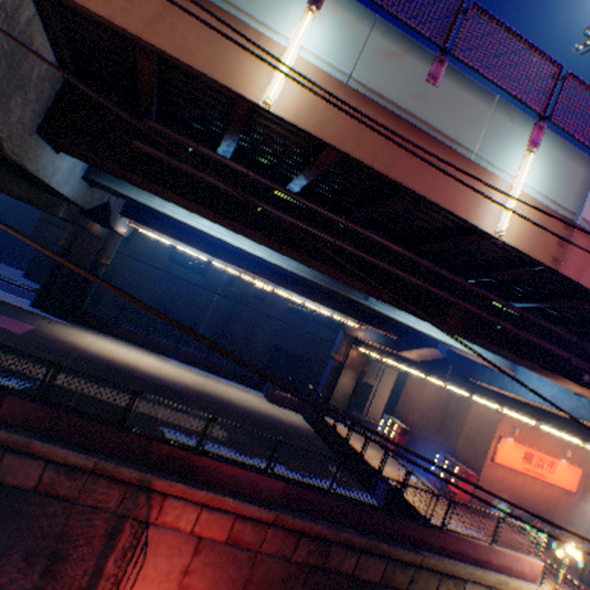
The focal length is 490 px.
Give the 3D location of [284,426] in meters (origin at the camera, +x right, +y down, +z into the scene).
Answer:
(-0.51, 7.86, 30.54)

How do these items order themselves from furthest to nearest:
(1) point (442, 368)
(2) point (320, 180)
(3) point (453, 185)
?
(1) point (442, 368) > (2) point (320, 180) > (3) point (453, 185)

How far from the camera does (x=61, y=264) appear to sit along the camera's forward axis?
1399 inches

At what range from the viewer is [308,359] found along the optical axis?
53437mm

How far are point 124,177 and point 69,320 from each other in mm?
26499

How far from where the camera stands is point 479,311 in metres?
12.7

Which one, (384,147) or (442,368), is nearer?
(384,147)

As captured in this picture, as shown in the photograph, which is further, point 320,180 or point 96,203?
point 96,203

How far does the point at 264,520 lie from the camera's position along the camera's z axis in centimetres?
1715

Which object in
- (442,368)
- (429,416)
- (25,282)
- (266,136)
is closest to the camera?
(266,136)

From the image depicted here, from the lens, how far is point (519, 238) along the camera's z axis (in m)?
9.35

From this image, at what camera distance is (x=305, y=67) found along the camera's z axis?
816 cm

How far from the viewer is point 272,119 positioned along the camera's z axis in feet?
29.5

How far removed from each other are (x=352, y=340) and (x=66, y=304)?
70.5ft

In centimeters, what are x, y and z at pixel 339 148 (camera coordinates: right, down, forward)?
(80, -260, 838)

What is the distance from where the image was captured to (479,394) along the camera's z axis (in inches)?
925

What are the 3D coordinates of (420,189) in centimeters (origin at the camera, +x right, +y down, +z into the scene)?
(235, -198, 879)

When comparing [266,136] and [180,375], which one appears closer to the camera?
[266,136]

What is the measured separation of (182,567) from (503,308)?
42.6 feet

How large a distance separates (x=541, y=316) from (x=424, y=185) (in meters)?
7.30

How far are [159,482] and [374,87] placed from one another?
13435 mm

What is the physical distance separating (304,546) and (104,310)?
34.9 m

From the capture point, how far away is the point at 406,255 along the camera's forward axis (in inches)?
478
